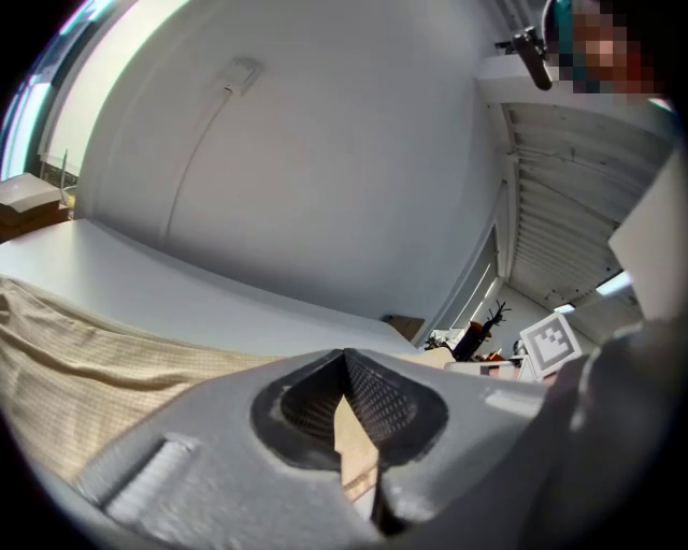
Assess if pixel <326, 136> is at a larger distance from the camera than pixel <341, 254>. Return JSON.
Answer: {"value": false}
Assess if pixel <297, 276> is at a larger distance from the camera than pixel <232, 184>. Return JSON.
Answer: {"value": true}
Assess if pixel <367, 289> is at a larger distance from the camera than pixel <313, 332>. Return JSON.
Answer: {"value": true}
